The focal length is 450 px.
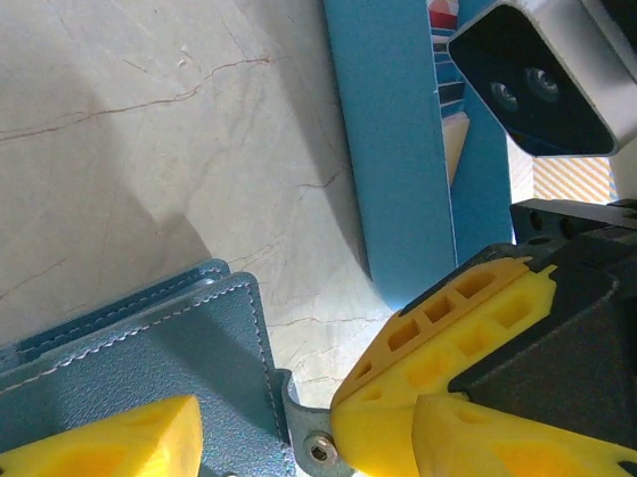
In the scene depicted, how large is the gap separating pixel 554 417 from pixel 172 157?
10.9cm

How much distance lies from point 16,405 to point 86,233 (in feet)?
0.13

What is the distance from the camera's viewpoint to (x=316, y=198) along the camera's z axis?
0.17m

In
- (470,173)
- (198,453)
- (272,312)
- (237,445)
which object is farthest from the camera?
(470,173)

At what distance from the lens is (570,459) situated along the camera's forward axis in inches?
2.58

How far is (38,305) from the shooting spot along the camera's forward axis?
0.300 feet

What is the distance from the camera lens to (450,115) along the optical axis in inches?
8.97

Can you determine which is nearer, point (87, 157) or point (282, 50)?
point (87, 157)

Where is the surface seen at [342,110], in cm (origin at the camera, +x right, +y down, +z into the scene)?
(1.0, -5.2, 18.5)

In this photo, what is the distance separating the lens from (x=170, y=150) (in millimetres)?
120

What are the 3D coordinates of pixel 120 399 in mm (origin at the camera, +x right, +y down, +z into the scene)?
(-40, 33, 88)

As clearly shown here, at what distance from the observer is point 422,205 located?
172 mm

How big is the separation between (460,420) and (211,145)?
3.87 inches

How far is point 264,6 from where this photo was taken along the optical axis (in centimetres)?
15.2

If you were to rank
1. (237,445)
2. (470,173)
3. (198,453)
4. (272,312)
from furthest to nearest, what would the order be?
(470,173) > (272,312) > (237,445) > (198,453)

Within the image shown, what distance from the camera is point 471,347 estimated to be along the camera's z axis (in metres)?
0.10

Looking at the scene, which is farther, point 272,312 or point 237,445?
point 272,312

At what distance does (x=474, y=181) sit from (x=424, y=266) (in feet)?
0.32

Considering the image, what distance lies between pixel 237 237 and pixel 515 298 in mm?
81

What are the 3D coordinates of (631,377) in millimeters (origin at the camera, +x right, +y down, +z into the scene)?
(64, 28, 92)

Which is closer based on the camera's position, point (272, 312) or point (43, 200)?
point (43, 200)

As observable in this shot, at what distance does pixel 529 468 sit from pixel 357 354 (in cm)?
13.2

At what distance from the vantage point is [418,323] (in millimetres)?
120
